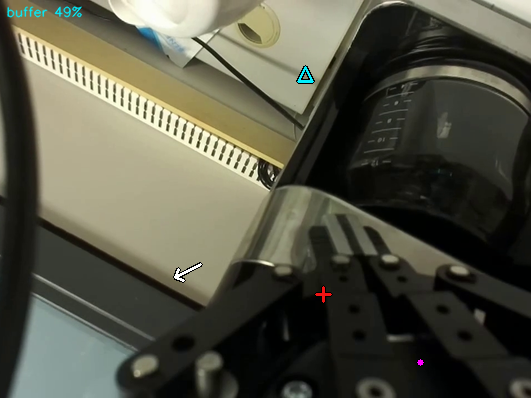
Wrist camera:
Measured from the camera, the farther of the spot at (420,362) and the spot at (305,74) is the spot at (305,74).
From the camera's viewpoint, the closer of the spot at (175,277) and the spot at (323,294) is the spot at (323,294).
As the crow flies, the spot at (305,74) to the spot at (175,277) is 329 mm.
